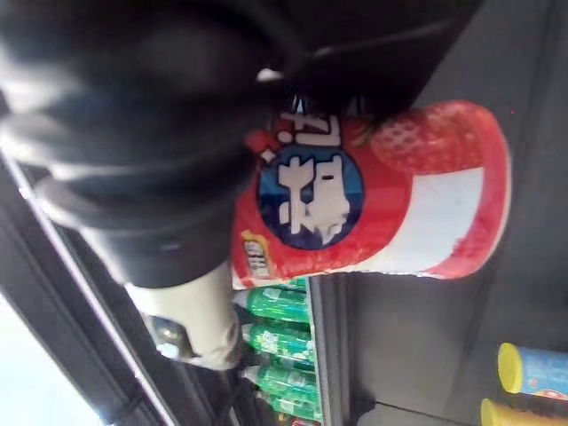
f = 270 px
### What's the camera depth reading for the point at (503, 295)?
around 516 mm

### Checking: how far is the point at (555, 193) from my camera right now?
around 432 mm

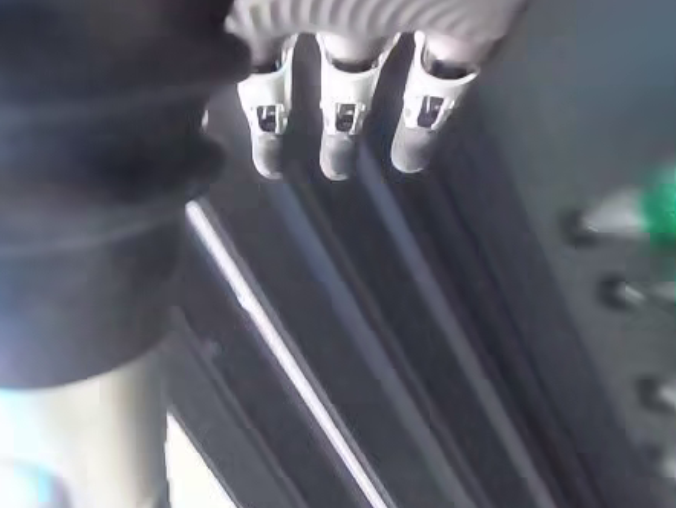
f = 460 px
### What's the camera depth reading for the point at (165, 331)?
around 69 mm

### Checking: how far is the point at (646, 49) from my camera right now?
around 395 mm

